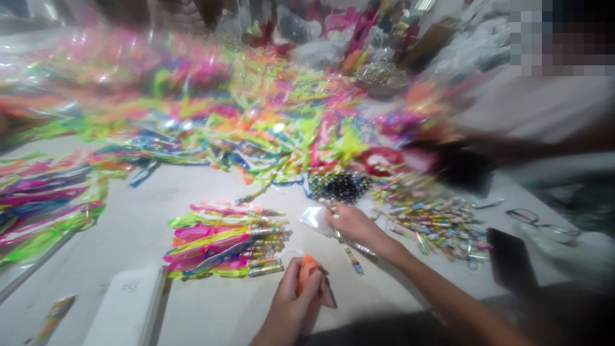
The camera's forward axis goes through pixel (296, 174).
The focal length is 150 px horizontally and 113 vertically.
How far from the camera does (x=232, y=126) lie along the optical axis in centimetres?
52.4

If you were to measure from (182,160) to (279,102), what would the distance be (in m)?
0.534

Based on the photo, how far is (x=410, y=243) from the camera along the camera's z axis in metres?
0.356

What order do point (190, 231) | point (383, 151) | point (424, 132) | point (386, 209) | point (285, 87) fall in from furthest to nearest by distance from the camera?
point (285, 87) > point (424, 132) > point (383, 151) > point (386, 209) > point (190, 231)

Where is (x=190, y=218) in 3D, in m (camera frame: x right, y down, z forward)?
(-0.218, 0.121, 0.312)

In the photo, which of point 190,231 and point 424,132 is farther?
point 424,132

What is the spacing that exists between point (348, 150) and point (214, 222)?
0.422 metres

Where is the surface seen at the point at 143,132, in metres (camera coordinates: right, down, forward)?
(-0.433, -0.156, 0.429)

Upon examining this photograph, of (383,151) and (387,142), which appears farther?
(387,142)

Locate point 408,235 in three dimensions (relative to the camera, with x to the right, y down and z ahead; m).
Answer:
(0.270, 0.196, 0.368)

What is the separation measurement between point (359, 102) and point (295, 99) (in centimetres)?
30.1

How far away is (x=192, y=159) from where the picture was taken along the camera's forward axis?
43.4 cm

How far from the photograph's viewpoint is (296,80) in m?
0.940

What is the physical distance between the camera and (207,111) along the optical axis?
0.562m

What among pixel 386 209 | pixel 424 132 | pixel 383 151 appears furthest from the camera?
pixel 424 132

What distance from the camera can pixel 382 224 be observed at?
37.8 centimetres

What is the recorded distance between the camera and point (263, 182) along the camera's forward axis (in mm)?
409

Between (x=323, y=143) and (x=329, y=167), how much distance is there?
102mm

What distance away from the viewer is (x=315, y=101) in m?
0.687

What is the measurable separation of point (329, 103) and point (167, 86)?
0.666m

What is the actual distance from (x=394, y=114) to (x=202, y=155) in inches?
30.14

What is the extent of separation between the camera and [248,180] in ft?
1.351
